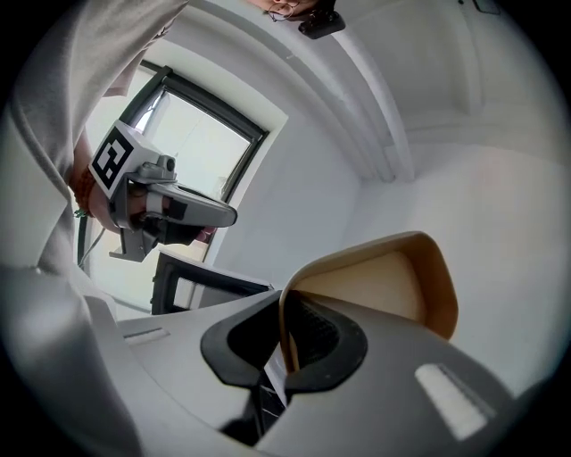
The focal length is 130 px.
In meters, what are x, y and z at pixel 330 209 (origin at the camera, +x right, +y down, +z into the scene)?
(0.346, -0.140, 1.020)

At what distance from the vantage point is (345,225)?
118.1cm

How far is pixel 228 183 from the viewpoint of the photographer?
82.9 centimetres

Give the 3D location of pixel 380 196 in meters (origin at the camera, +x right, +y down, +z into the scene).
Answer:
(0.809, -0.262, 1.009)

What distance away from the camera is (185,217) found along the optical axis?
4.95 inches

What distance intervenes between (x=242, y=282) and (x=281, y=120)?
2.842 feet

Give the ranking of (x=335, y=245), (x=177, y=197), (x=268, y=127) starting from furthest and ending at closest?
1. (x=335, y=245)
2. (x=268, y=127)
3. (x=177, y=197)

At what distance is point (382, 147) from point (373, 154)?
0.091 m

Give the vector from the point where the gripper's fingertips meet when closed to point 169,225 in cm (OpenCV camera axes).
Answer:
(-15.0, -5.6, 4.2)

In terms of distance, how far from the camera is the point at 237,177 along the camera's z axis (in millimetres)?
843

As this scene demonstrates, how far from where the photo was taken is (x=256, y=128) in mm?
792

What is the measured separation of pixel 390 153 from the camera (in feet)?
2.557

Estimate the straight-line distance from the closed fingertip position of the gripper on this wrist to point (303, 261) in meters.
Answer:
0.909

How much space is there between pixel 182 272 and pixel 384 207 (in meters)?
1.294

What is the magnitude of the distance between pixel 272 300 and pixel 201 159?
110.4 cm

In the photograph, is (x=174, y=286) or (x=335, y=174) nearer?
(x=174, y=286)

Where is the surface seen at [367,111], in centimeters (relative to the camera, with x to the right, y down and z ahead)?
(47.5, -68.2, 57.5)

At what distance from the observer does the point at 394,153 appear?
749mm

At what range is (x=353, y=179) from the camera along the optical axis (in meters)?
1.121

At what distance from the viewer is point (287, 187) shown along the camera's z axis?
78.0cm

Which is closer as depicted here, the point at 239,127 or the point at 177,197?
the point at 177,197

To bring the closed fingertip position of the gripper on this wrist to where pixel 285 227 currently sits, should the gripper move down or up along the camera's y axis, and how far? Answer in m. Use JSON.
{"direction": "up", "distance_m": 0.054}

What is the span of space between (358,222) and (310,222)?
49.1cm

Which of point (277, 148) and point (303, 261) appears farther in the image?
point (303, 261)

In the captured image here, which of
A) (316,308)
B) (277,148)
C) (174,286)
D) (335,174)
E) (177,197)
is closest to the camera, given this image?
(316,308)

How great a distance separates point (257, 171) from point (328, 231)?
2.358ft

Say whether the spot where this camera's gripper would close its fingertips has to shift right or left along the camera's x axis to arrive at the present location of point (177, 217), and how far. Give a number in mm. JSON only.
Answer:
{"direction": "left", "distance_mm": 111}
